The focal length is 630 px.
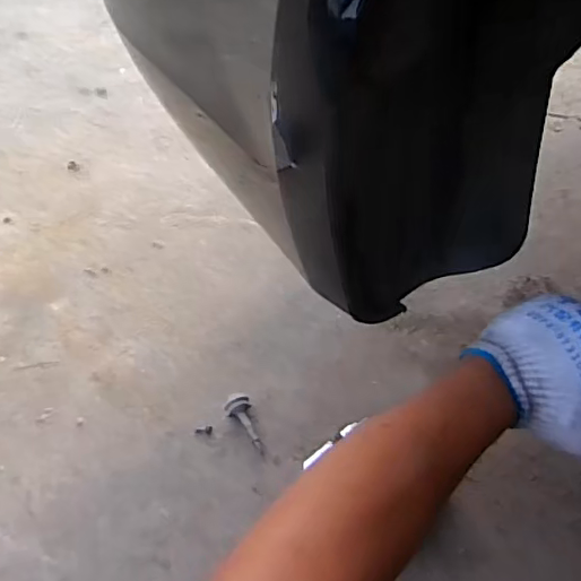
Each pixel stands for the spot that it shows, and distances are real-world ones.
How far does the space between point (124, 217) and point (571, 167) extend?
1.163 metres

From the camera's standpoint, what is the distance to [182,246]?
1512mm

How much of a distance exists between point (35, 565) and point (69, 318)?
561mm

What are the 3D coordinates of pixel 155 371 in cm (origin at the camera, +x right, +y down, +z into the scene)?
(-25.7, 15.8, 121.1)

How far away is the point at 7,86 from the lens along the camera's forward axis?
2.065m

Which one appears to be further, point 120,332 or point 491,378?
point 120,332

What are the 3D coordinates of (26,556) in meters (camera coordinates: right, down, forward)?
(-0.410, 0.417, 0.969)

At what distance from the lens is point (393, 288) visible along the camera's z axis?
0.567 meters

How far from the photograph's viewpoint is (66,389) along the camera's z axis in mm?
1200

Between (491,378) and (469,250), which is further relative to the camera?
(469,250)

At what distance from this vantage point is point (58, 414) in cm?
115.1

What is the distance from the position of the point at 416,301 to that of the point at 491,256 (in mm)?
685

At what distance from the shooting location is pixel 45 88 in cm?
210.6

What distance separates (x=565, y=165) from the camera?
1.692 m

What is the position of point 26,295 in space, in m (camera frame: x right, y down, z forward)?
(-0.590, 0.017, 1.449)

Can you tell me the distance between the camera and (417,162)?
19.53 inches

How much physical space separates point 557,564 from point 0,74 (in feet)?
6.777

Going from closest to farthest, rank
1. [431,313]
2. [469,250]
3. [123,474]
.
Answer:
[469,250] → [123,474] → [431,313]

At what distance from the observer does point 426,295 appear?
4.226 feet

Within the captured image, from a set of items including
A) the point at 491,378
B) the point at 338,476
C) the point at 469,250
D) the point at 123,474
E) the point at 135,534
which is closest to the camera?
the point at 338,476

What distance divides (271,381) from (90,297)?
49.2 centimetres

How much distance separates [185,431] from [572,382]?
0.779 m

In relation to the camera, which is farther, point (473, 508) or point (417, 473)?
point (473, 508)
